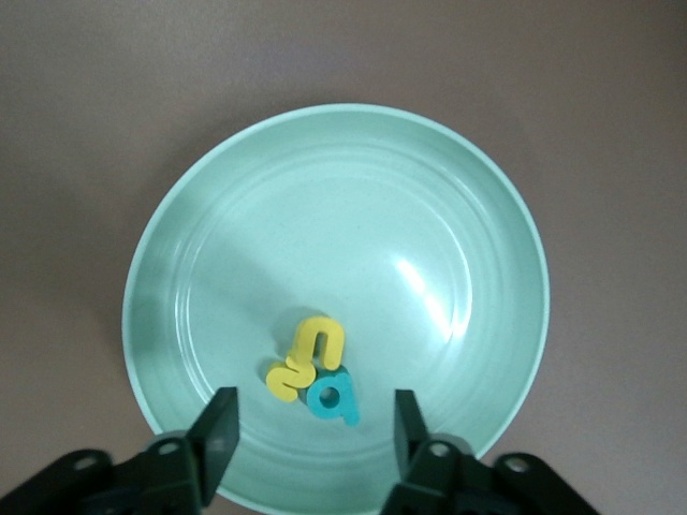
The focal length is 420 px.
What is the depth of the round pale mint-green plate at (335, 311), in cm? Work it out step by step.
True span: about 19.4 cm
Edge pixels: (122, 309), (549, 309)
Apparent span = 549 - 122 = 427 px
Distance from the camera = focal length * true span / apparent span = 420 * 19.4 / 427 = 19.1 cm
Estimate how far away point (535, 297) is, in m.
0.205
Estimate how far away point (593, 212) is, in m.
0.232
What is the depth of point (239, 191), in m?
0.184
